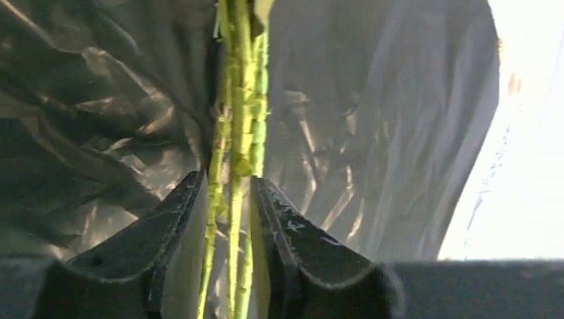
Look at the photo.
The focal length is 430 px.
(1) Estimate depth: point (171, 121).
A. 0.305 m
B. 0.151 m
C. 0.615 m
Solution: B
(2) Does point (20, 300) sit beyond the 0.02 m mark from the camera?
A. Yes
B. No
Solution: A
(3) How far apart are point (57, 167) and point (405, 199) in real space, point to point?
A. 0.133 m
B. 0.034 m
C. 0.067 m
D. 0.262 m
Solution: D
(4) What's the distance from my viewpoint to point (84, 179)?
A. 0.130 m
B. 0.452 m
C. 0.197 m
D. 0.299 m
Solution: A
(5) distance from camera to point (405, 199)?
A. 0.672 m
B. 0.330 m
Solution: B
